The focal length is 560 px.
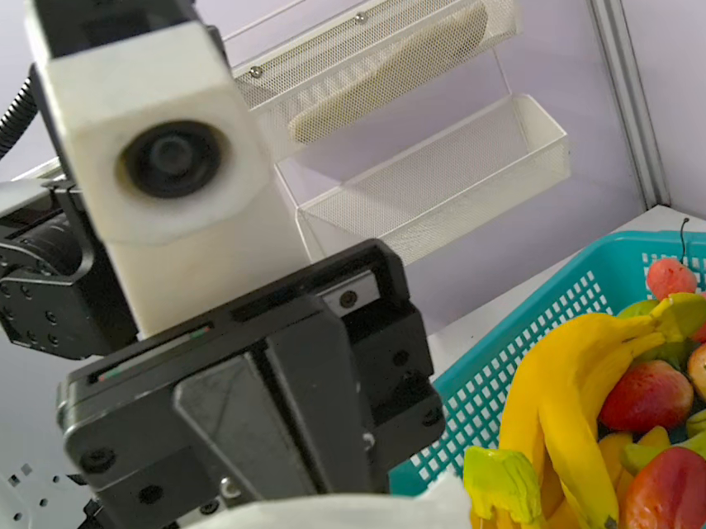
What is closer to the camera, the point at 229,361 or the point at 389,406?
the point at 229,361

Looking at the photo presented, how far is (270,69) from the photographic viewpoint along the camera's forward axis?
695 mm

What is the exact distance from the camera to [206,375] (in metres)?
0.144

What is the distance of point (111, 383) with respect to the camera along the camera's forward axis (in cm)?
15.3

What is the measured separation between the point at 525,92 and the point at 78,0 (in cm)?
71.5

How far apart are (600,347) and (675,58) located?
16.13 inches

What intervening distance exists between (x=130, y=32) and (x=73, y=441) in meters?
0.090

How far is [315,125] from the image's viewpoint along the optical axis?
0.604m

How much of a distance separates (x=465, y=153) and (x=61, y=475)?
1.749ft

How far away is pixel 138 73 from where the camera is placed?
4.21 inches

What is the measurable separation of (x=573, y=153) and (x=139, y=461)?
75.0 cm

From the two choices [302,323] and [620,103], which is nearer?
[302,323]

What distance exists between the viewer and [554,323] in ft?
1.672

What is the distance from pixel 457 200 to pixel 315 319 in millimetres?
487

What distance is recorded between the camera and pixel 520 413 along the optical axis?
405 millimetres

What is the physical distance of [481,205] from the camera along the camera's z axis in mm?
632

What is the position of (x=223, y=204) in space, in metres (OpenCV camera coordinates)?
(-0.028, -0.012, 0.130)

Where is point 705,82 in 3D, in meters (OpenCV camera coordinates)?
(0.408, -0.197, 0.592)

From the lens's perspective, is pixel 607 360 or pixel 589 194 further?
pixel 589 194

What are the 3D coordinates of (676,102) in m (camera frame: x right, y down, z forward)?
(0.417, -0.195, 0.663)

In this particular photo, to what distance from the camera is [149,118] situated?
0.359 feet

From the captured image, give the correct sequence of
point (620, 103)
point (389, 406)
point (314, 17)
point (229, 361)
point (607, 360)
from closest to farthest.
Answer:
1. point (229, 361)
2. point (389, 406)
3. point (607, 360)
4. point (314, 17)
5. point (620, 103)

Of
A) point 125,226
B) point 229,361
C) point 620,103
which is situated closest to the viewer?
point 125,226
